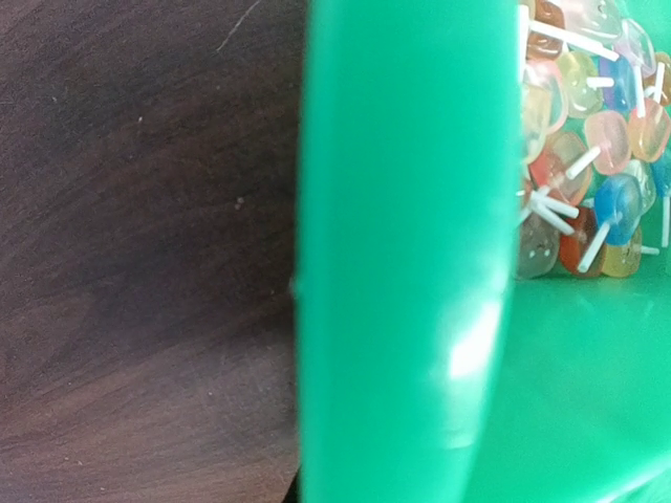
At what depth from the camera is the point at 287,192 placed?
0.120 m

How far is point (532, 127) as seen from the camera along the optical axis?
0.342 ft

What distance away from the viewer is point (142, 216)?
114 mm

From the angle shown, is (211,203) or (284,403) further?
(284,403)

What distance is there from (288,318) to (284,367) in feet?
0.070

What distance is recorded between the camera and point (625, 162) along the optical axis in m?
0.102

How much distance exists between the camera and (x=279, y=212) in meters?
0.121

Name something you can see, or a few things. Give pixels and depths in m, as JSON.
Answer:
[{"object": "green bin wall", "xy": [398, 262], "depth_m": 0.037}]

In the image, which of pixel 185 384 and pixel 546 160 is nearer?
pixel 546 160

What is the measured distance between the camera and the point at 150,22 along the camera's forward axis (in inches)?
3.87

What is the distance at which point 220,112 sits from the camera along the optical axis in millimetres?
111

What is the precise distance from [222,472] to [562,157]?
0.643ft

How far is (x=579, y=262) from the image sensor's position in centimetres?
11.2

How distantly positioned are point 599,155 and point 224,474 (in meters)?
0.210

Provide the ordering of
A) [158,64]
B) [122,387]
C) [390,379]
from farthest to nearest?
1. [122,387]
2. [158,64]
3. [390,379]

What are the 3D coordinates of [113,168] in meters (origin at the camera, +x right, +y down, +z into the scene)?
(-0.086, -0.035, 0.109)

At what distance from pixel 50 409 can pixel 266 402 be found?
11.8 cm

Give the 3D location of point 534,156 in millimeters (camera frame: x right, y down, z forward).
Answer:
(66, -36, 106)
